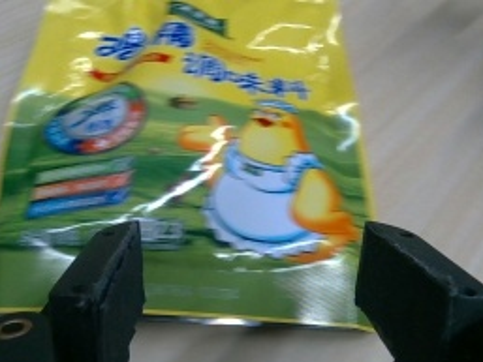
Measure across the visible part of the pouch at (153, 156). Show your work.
Real size ≈ 15.3 cm
Opposite edges: (3, 150), (365, 166)
Apparent size = √((365 − 3)² + (166 − 150)²) = 362 px
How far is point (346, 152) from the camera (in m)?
0.177
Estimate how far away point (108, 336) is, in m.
0.071
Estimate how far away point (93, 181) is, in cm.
14.7
